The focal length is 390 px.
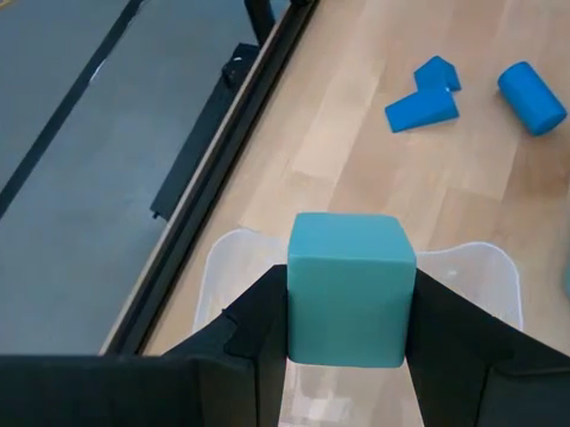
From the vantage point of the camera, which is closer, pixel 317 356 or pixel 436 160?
pixel 317 356

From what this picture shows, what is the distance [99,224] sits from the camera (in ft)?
4.76

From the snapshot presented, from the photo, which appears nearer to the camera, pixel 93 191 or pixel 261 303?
pixel 261 303

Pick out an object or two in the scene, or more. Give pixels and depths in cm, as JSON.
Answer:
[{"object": "cyan block", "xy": [350, 288], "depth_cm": 8.6}]

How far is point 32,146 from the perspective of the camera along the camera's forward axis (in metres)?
1.66

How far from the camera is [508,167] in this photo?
321 millimetres

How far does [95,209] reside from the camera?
1.48m

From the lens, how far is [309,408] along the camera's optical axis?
11.60 inches

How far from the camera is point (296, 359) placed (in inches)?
3.66

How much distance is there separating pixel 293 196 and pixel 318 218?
25.6 centimetres

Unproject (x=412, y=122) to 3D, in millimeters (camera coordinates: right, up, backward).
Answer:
(119, 85, -350)

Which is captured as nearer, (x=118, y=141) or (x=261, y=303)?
(x=261, y=303)

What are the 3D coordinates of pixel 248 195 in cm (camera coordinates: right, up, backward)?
(-3.4, 1.8, -37.1)

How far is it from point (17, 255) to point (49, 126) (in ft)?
1.83

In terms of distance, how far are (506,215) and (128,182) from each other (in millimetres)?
1427

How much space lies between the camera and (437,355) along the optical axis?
74 millimetres

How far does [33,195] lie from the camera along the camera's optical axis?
1565 mm

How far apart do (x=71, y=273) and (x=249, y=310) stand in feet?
4.99
